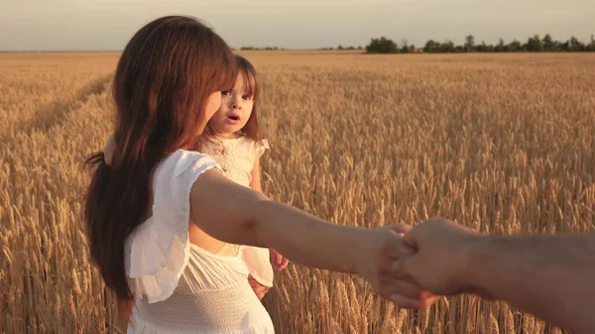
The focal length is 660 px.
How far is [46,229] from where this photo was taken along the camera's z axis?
289 cm

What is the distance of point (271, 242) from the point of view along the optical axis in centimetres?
88

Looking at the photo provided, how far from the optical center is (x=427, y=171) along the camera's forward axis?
12.8 feet

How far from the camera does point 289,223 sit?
0.86m

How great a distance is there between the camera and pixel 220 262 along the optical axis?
1263 mm

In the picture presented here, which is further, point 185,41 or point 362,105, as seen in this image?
point 362,105

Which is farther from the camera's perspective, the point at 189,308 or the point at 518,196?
the point at 518,196

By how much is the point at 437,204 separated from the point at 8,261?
2.05m

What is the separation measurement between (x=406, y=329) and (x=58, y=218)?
1729 millimetres

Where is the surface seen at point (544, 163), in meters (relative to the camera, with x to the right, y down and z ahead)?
(1.56, -0.03, 4.14)

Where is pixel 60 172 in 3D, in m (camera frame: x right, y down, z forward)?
(-1.37, 0.03, 3.79)

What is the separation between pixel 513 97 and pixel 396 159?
17.5ft

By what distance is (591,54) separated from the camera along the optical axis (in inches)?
1678

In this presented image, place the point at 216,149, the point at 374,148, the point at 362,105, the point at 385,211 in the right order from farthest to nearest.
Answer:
the point at 362,105 → the point at 374,148 → the point at 385,211 → the point at 216,149

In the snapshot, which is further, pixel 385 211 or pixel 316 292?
pixel 385 211

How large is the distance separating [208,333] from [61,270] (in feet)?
4.08

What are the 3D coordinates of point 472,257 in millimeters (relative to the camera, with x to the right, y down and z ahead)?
(165, 85, 618)

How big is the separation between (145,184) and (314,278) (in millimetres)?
975

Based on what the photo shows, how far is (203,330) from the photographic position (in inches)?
51.5

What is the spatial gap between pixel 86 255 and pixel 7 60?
42754 mm

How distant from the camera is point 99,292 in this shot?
2256mm

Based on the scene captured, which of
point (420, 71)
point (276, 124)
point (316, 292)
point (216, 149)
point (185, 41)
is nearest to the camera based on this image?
point (185, 41)

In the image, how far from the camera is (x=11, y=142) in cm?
588
